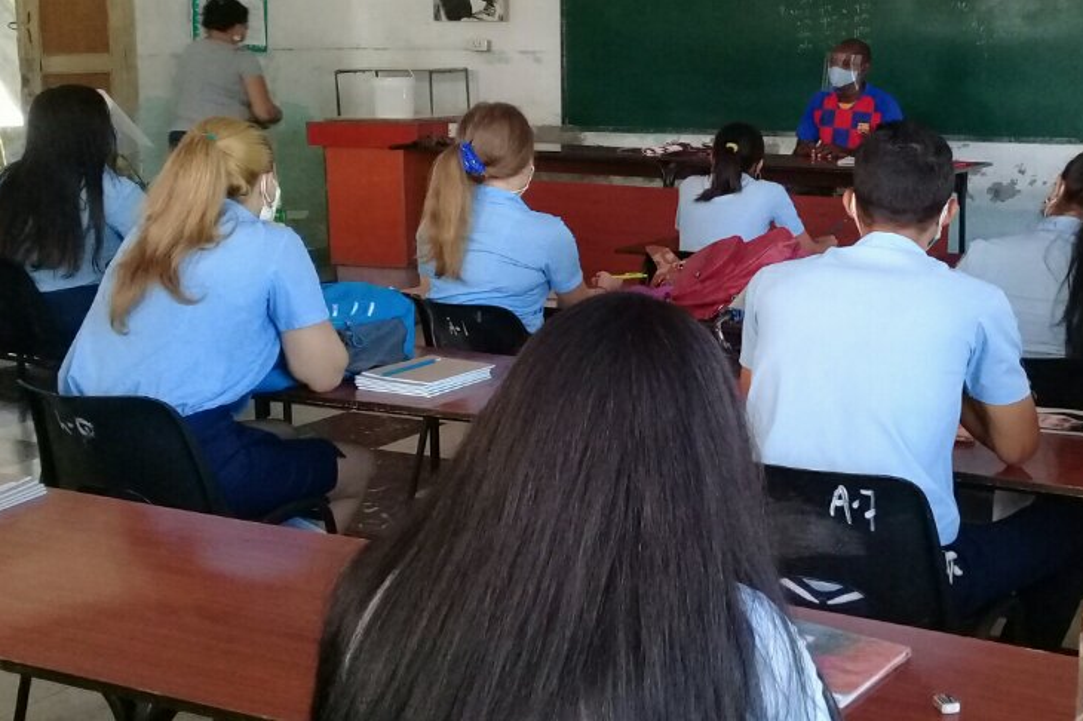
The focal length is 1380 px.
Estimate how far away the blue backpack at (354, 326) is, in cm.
298.8
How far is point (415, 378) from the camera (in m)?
2.77
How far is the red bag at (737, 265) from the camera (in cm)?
340.2
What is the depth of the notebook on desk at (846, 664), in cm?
144.4
